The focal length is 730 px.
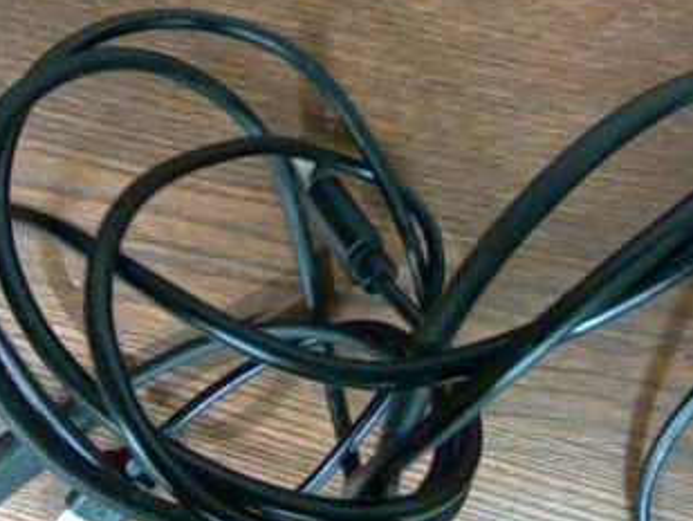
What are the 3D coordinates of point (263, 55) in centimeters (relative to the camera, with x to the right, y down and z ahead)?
(-1.7, -4.2, 15.3)

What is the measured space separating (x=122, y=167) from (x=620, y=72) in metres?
0.105

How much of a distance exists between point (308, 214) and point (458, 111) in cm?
3.8

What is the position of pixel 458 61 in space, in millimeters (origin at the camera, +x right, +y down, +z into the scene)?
(23, -40, 153)

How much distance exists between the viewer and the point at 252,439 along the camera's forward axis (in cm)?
16.5

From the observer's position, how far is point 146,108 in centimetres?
15.5

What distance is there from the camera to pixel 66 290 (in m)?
0.160

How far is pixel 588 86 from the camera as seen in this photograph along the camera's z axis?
15.4 centimetres

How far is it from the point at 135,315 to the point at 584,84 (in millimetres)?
107

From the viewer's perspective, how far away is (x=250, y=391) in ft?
0.538

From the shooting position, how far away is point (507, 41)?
152 millimetres

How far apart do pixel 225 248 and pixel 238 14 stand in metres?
0.049

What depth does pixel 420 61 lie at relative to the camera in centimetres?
15.3

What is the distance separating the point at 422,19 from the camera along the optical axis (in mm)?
152

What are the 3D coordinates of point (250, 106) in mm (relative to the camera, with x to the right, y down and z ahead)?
(-20, -32, 154)

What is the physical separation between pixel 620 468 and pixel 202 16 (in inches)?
5.24

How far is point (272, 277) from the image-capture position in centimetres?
16.0

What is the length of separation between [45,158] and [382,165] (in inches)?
2.87
